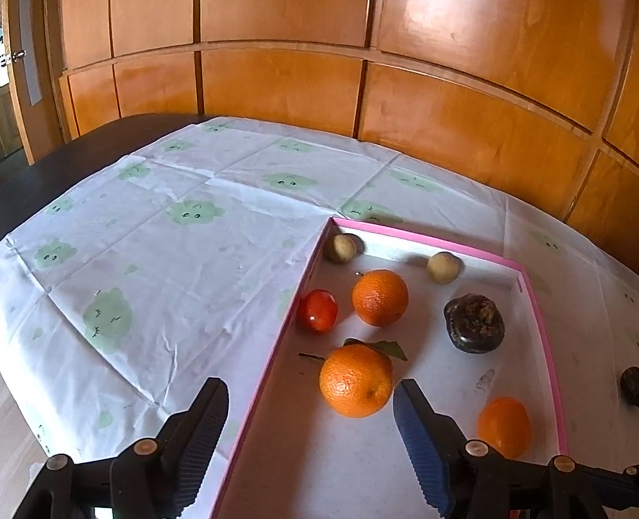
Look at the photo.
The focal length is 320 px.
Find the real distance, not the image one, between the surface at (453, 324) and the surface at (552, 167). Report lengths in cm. roughly 38.4 centimeters
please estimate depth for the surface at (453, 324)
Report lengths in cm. roughly 21.0 centimeters
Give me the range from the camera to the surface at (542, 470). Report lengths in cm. roughly 5.7 centimeters
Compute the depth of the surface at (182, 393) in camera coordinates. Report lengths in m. roughly 0.171 meters
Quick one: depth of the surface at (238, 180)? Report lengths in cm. roughly 37.8 centimeters
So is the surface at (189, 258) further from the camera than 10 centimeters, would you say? yes
